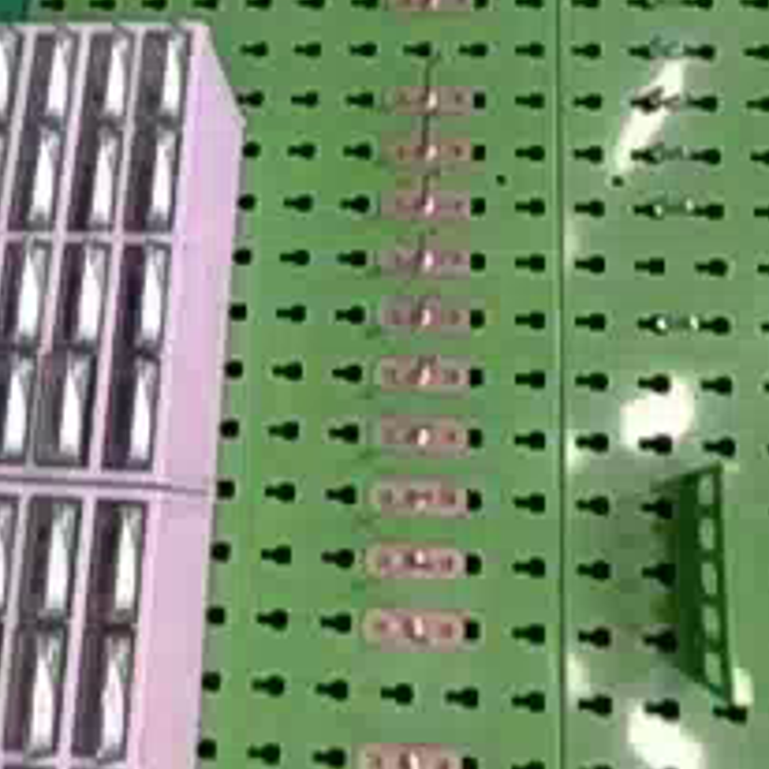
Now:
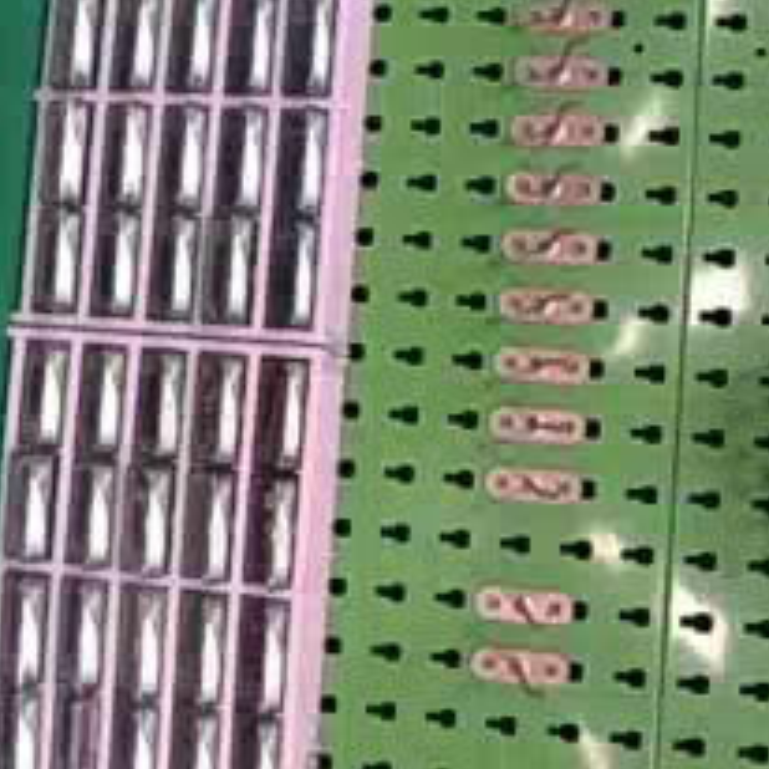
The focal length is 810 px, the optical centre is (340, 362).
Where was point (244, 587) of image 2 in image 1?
[73, 760]
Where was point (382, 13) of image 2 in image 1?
[250, 149]
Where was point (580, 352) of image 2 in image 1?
[456, 483]
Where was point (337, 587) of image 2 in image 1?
[206, 751]
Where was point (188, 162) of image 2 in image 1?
[27, 298]
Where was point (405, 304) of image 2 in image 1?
[276, 438]
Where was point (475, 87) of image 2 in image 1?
[343, 219]
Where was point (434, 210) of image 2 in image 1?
[304, 341]
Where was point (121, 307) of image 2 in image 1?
out of view
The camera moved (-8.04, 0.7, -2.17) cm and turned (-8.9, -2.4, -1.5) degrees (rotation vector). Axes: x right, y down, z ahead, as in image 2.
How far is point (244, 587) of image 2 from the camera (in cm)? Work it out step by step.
Same point in image 1: (73, 760)
Lens distortion: small
Without the rotation = (73, 760) rotated by (8.9, 2.4, 1.5) degrees = (117, 604)
Parallax in x = 117 − 244 = -127 px
Pixels from centre = 117 − 340 = -223 px
Depth = (focal length × move right − pixels from centre × move ahead) ÷ parallax = (810 × (-8.04) − (-223) × (-2.17)) ÷ (-127) = (-6512.4 − 483.91) ÷ (-127) = -6996.31 ÷ (-127) = 55.1 cm
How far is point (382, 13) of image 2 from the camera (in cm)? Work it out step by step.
Same point in image 1: (250, 149)
Lens distortion: small
Without the rotation = (250, 149) rotated by (8.9, 2.4, 1.5) degrees = (288, 7)
Parallax in x = 288 − 382 = -94 px
Pixels from centre = 288 − 340 = -52 px
Depth = (focal length × move right − pixels from centre × move ahead) ÷ parallax = (810 × (-8.04) − (-52) × (-2.17)) ÷ (-94) = (-6512.4 − 112.84) ÷ (-94) = -6625.24 ÷ (-94) = 70.5 cm
